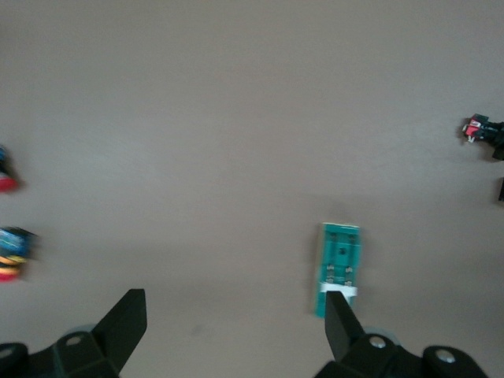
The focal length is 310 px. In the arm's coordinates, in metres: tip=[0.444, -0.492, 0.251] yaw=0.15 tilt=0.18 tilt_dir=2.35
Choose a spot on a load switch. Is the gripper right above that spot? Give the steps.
Load switch: pixel (340, 264)
Spot straight below the gripper: (267, 247)
Error right in the image ≈ 0.091 m
Error up in the image ≈ -0.016 m
Image right, in the arm's axes = (cos(yaw), sin(yaw)) = (cos(0.15), sin(0.15)) = (0.989, 0.149)
Image up, in the arm's axes = (-sin(yaw), cos(yaw)) = (-0.149, 0.989)
Move = error right × image right + error up × image up = 0.091 × (0.989, 0.149) + (-0.016) × (-0.149, 0.989) = (0.092, -0.002) m
Target = tip + move = (0.444, -0.492) + (0.092, -0.002) = (0.536, -0.494) m
Distance to move = √(0.092² + (-0.002)²) = 0.092 m
Lined up (within 0.02 m)? 0.092 ≥ 0.02, so no
